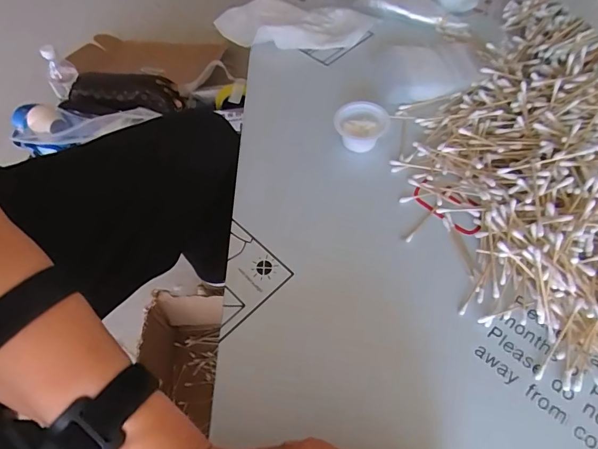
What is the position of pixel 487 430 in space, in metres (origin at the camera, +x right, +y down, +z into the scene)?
(0.135, 0.147, 0.292)

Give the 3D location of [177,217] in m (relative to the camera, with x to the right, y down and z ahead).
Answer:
(-0.157, -0.009, 0.531)

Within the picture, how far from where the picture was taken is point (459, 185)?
38.8 centimetres

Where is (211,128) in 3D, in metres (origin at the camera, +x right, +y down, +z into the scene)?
(-0.094, -0.104, 0.441)

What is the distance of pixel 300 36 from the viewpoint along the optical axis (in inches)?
19.79

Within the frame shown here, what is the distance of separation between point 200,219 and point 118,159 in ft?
0.40

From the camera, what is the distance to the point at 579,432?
28.6cm

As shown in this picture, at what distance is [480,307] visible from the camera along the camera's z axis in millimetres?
332

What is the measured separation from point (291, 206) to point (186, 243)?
0.17 m

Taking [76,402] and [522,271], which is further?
[522,271]

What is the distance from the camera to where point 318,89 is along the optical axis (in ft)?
1.78

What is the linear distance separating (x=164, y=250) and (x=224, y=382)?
0.924ft

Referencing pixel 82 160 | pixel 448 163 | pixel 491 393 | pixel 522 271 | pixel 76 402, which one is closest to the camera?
pixel 76 402

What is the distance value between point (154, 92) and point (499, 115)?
29.97 inches

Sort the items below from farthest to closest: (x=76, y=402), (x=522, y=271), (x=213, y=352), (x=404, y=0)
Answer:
(x=213, y=352), (x=404, y=0), (x=522, y=271), (x=76, y=402)

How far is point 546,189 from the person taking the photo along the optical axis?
0.35m

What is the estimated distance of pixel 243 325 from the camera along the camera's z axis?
337 mm

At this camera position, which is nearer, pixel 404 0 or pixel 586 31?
pixel 586 31

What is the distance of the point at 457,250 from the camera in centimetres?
35.9

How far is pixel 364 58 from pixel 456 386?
38.2 centimetres

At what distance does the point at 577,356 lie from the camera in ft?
1.01

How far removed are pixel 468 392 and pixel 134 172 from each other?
1.391 ft

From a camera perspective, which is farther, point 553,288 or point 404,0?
point 404,0
